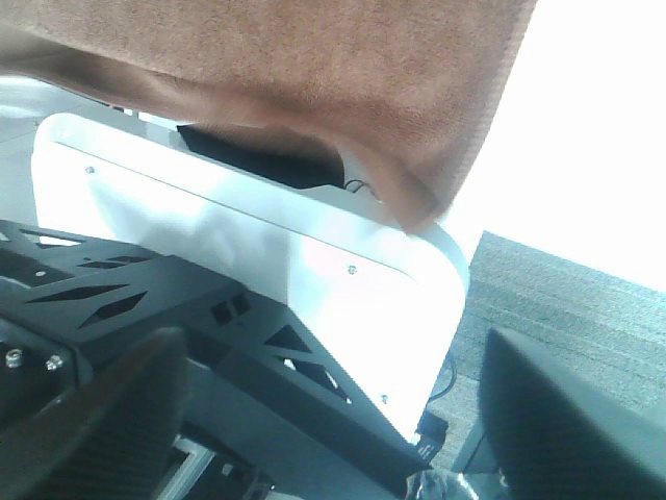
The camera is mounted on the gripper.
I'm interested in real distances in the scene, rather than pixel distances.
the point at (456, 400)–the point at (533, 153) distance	131.3 cm.
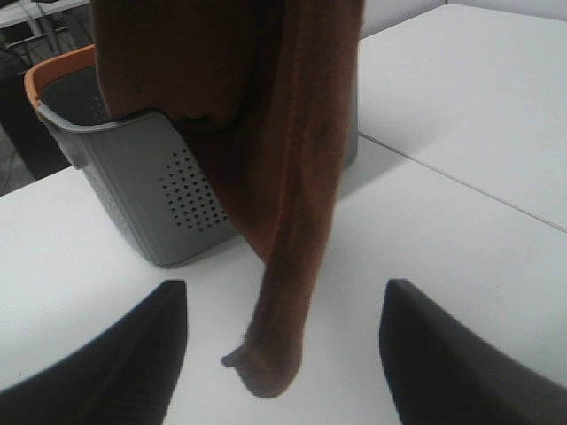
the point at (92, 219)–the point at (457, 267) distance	39.8 cm.
